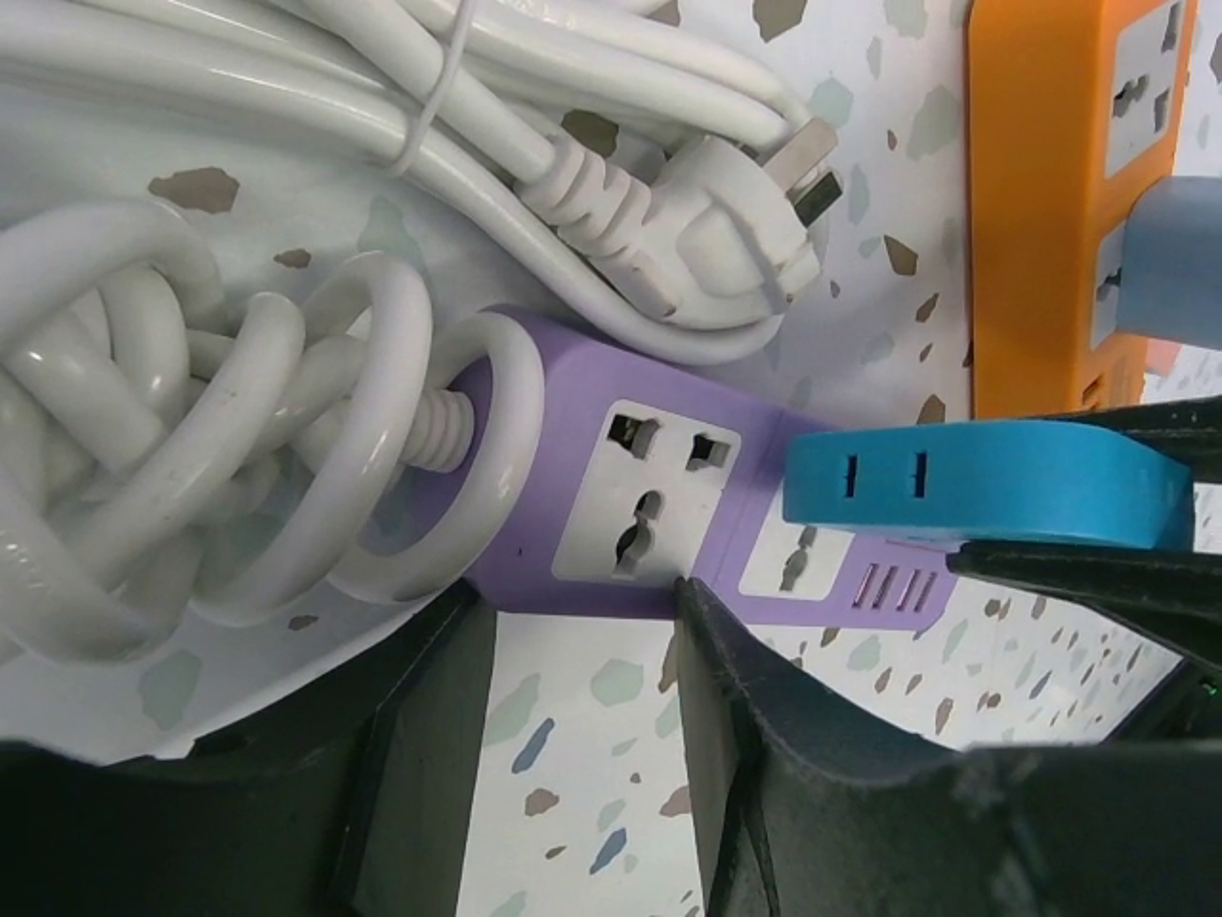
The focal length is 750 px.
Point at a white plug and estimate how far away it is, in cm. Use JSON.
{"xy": [707, 249], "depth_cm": 12.3}
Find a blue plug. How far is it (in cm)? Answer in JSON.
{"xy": [995, 478], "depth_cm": 10.8}
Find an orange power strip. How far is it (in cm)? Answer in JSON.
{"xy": [1075, 81], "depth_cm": 16.8}
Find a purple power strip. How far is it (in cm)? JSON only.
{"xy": [892, 587], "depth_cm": 19.7}
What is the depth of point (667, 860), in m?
0.240
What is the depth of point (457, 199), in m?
0.107
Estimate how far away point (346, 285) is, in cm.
9.9
